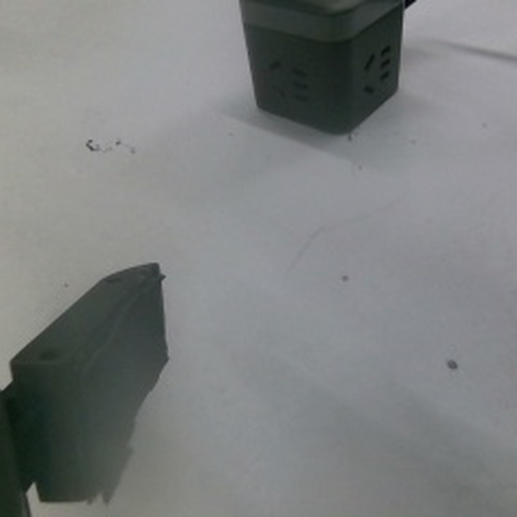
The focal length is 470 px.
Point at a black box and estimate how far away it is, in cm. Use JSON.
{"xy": [322, 42], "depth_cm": 19.2}
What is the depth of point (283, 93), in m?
0.23
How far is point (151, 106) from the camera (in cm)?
25.8
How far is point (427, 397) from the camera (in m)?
0.13
